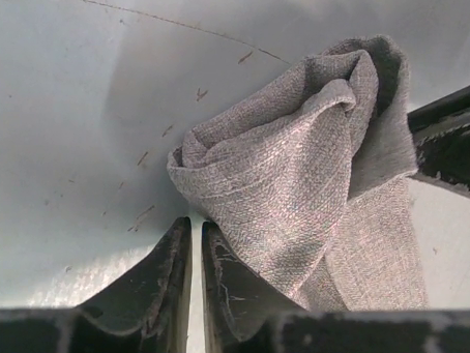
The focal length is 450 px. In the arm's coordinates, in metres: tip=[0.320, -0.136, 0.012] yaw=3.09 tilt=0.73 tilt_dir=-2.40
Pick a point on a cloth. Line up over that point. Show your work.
Cloth: pixel (292, 168)
Going straight down, the gripper lands at: (183, 226)
Gap right in the image ≈ 0.017 m
Gap up in the image ≈ 0.029 m
Image right, in the arm's axes = (cos(yaw), sin(yaw)) = (cos(3.09), sin(3.09)) = (-0.999, 0.052)
Image up, in the arm's axes = (-sin(yaw), cos(yaw)) = (-0.052, -0.999)
Move = gap right × image right + gap up × image up = 0.017 × (-0.999, 0.052) + 0.029 × (-0.052, -0.999) = (-0.018, -0.028) m
New position = tip + move = (0.320, -0.136) + (-0.018, -0.028) = (0.302, -0.164) m
Length of the move = √((-0.018)² + (-0.028)²) = 0.033 m
Lined up before moving (within 0.02 m)? 0.033 ≥ 0.02, so no
